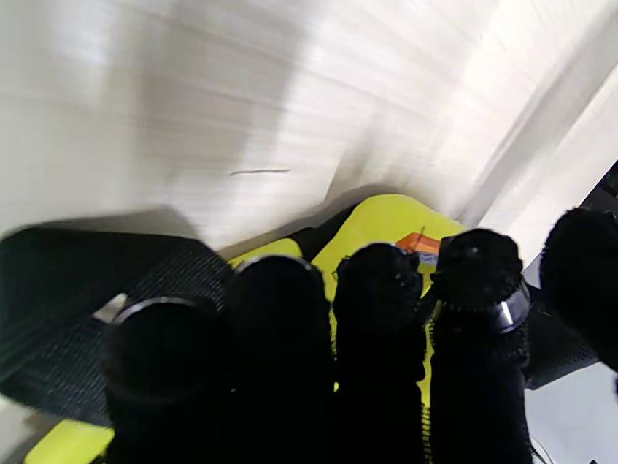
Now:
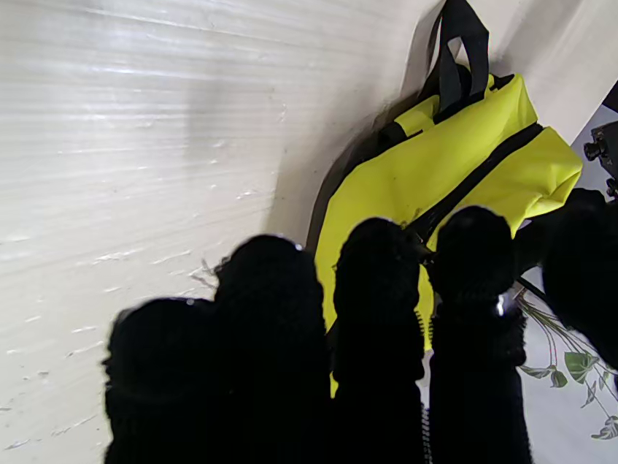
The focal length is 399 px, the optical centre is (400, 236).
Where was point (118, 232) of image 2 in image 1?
out of view
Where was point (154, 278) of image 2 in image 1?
out of view
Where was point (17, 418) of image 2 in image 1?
out of view
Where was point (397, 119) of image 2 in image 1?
hidden
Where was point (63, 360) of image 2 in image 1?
out of view
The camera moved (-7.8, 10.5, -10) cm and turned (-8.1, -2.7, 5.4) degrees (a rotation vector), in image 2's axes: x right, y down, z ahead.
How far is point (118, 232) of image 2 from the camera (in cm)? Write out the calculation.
In image 1: out of view, so can't triangulate
Depth: about 15.9 cm
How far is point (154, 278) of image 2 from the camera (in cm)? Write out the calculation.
In image 1: out of view, so can't triangulate
Depth: about 18.9 cm
